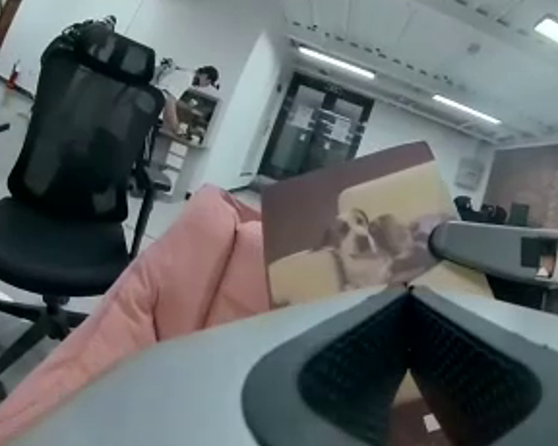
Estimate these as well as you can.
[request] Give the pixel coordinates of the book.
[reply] (353, 223)
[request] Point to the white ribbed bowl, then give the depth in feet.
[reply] I can't see the white ribbed bowl here.
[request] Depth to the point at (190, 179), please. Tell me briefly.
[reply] Depth: 13.1 feet.
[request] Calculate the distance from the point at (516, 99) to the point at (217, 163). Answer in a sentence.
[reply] My estimate is 15.4 feet.
